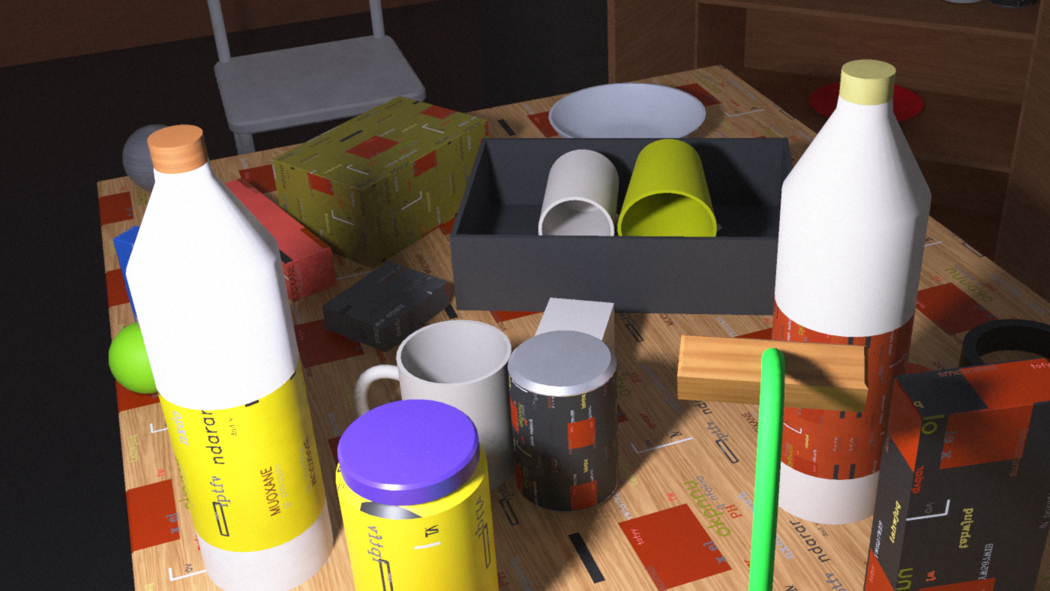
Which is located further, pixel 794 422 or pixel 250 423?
pixel 794 422

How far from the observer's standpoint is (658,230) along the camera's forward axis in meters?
1.081

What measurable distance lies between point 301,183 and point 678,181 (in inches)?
14.53

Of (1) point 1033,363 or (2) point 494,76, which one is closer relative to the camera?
(1) point 1033,363

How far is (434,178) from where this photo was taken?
1171 millimetres

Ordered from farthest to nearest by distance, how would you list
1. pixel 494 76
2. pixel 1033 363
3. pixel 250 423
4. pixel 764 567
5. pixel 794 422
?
pixel 494 76, pixel 794 422, pixel 250 423, pixel 1033 363, pixel 764 567

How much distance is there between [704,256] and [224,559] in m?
0.466

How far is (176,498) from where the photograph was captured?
875 millimetres

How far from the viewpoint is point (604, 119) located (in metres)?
1.382

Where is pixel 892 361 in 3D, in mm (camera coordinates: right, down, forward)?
(231, 41, 751)

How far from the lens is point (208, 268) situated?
2.180ft

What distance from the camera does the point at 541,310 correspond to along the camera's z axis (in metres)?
1.059

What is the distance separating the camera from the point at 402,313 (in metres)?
1.022

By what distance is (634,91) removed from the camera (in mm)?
1395

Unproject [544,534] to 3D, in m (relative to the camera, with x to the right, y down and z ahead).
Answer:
(0.014, 0.164, 0.823)

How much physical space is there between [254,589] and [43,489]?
1.688m

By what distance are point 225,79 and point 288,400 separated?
2.205 meters

